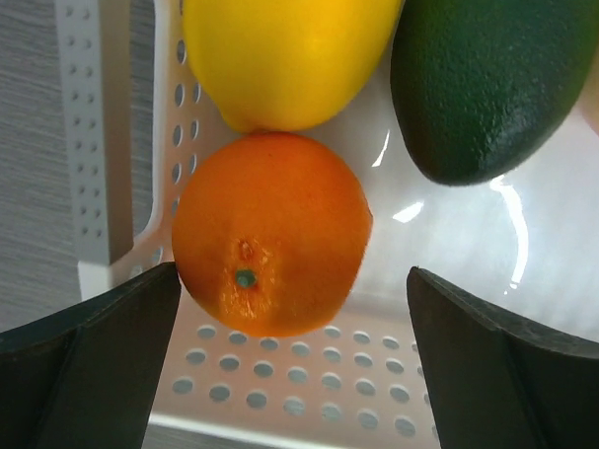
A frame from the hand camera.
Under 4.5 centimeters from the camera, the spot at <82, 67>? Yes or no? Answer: no
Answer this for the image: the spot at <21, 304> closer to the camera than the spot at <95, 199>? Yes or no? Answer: no
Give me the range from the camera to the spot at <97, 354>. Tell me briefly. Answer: The distance from the camera to the spot at <97, 354> is 9 centimeters.
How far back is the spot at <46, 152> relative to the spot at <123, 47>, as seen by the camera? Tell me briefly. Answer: The difference in camera distance, the spot at <46, 152> minus the spot at <123, 47>, is 9 centimeters.
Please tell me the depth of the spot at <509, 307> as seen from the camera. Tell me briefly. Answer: The estimated depth of the spot at <509, 307> from the camera is 20 centimeters.
